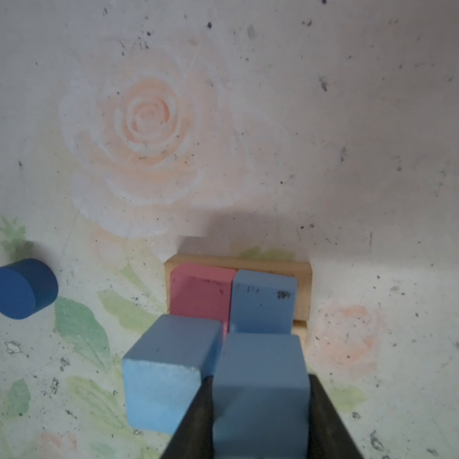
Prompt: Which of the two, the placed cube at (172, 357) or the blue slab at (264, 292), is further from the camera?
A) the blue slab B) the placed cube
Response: A) the blue slab

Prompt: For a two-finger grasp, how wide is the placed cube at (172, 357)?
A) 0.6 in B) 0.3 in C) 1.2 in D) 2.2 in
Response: C) 1.2 in

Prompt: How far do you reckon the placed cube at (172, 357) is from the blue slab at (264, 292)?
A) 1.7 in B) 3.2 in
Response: A) 1.7 in

